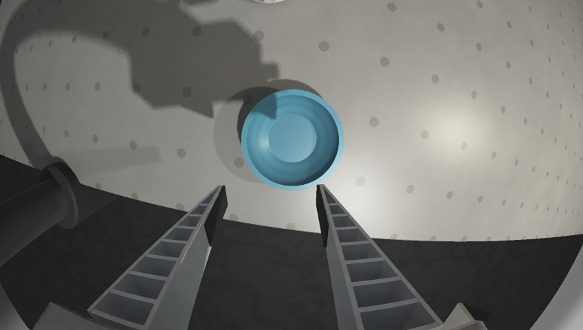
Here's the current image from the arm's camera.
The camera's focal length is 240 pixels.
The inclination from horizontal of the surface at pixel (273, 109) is 40°.
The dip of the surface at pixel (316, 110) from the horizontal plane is 43°.
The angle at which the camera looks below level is 75°.
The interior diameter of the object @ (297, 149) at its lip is 0.08 m.
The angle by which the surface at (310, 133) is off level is 0°.
